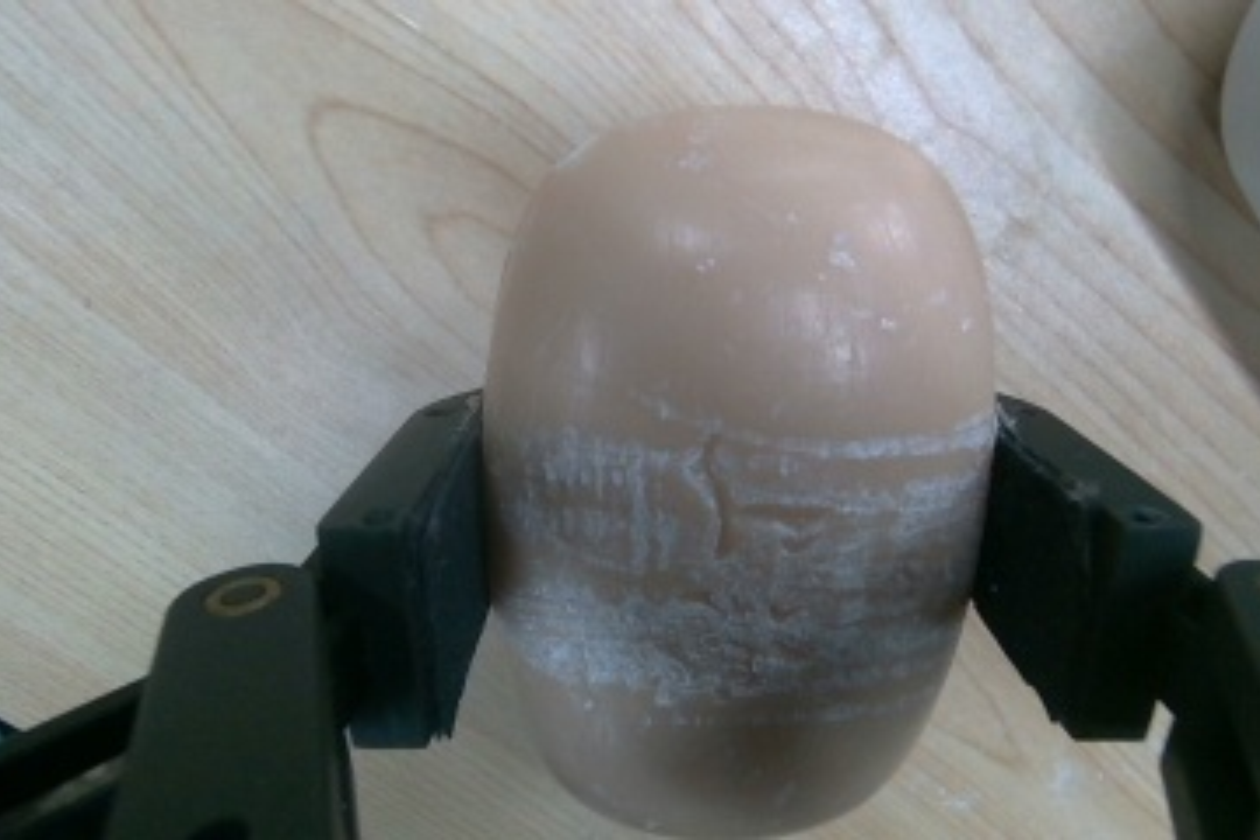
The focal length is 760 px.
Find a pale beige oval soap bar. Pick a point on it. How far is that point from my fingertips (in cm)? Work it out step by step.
Where the fingertips would meet: pixel (741, 463), depth ≈ 11.2 cm
Pale beige oval soap bar: pixel (740, 428), depth ≈ 7.1 cm
Ahead = object depth - fingertip depth = 7.1 - 11.2 = -4.1 cm
Right of the fingertips ≈ -0.3 cm
Down from the fingertips ≈ -0.6 cm
Straight-line distance = √(ahead² + right² + down²) = √((-4.1)² + (-0.3)² + (-0.6)²) = 4.2 cm
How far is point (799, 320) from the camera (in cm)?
7.0
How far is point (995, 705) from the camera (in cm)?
15.1
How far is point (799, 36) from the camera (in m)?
0.108
